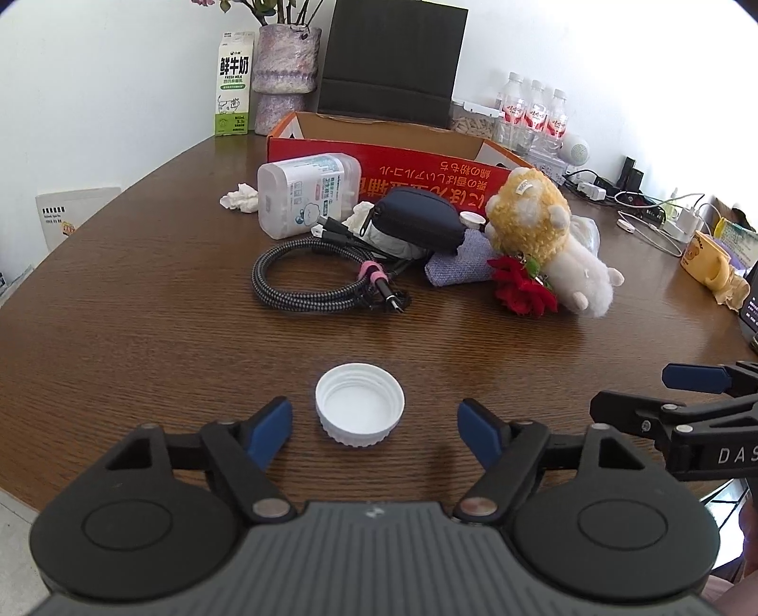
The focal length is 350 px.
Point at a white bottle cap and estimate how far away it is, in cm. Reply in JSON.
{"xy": [359, 404], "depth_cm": 16.3}
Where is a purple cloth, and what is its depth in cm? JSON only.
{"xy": [457, 266], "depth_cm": 26.7}
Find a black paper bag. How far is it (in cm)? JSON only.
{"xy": [393, 62], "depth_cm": 54.6}
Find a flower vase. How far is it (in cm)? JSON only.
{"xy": [284, 71], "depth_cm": 53.5}
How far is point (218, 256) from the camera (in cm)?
26.4
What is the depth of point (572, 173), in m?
0.73
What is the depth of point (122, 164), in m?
0.72
